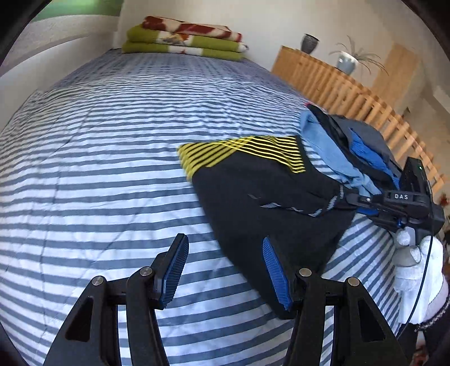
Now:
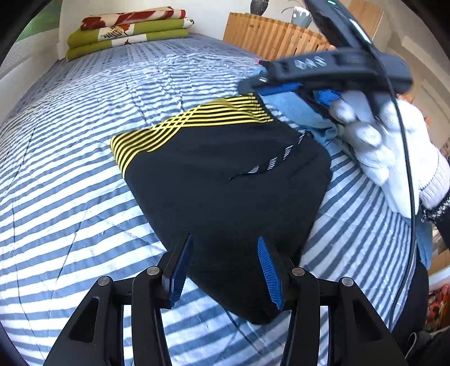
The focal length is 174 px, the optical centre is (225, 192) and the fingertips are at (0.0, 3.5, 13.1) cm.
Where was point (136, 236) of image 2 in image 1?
[198, 232]
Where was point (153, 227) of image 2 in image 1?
[212, 227]
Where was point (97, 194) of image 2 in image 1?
[163, 188]
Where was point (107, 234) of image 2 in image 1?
[170, 224]
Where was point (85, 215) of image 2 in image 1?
[148, 202]
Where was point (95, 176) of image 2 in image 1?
[162, 171]
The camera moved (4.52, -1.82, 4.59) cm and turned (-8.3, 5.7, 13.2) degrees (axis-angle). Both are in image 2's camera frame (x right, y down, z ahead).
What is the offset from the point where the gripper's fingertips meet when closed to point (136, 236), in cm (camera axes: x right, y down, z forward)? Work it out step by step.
In image 1: (198, 232)
Lens distortion: too large to triangulate
Depth by eye ≈ 15.3 cm
Right of the camera ≈ -8.8 cm
Down from the camera ≈ 4.4 cm
Offset = (right, down, depth) - fingertips = (-8.8, 4.4, 15.3) - (0.0, 3.5, 13.1) = (-8.8, 0.9, 2.2) cm
If I closed now, would that point be between the fingertips? no
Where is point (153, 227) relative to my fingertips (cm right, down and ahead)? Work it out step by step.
In image 1: (212, 227)
Lens distortion: too large to triangulate
Depth by eye ≈ 15.7 cm
Right of the camera ≈ -7.0 cm
Down from the camera ≈ 3.4 cm
Offset = (right, down, depth) - fingertips = (-7.0, 3.4, 15.7) - (0.0, 3.5, 13.1) = (-7.0, -0.1, 2.6) cm
If I closed now, would that point be between the fingertips? no
